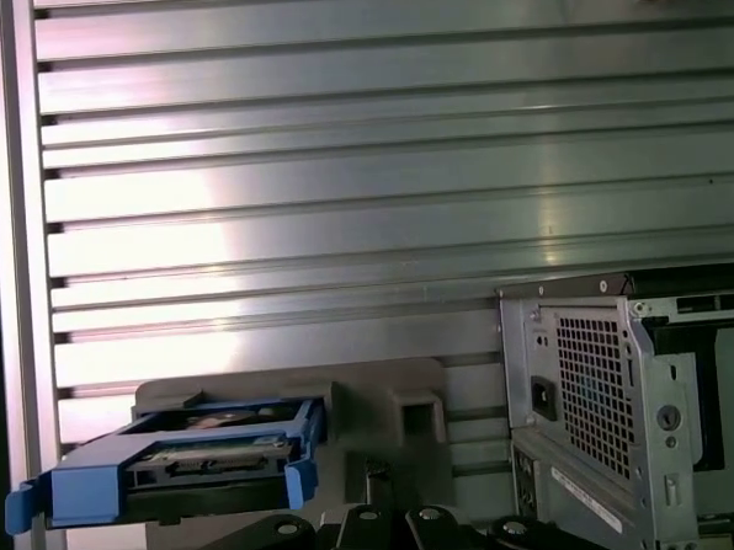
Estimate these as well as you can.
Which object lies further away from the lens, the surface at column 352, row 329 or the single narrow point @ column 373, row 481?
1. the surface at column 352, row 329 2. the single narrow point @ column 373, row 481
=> 1.
